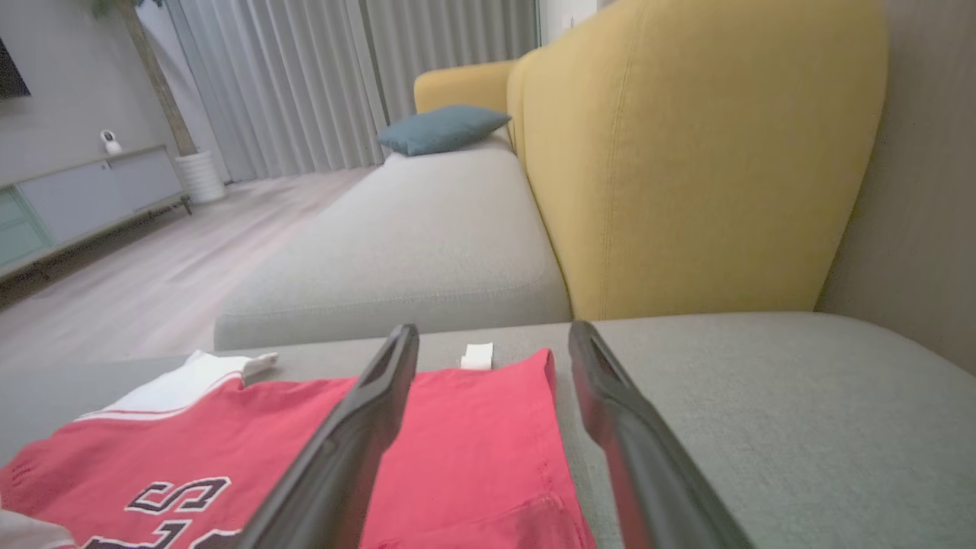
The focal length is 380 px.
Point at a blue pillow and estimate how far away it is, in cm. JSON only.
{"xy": [438, 130], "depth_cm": 148.6}
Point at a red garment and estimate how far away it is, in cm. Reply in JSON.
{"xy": [154, 483], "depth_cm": 24.3}
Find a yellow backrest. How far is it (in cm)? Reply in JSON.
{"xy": [696, 105], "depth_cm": 35.2}
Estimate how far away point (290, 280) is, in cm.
58.8
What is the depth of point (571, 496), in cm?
19.3
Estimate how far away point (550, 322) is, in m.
0.55
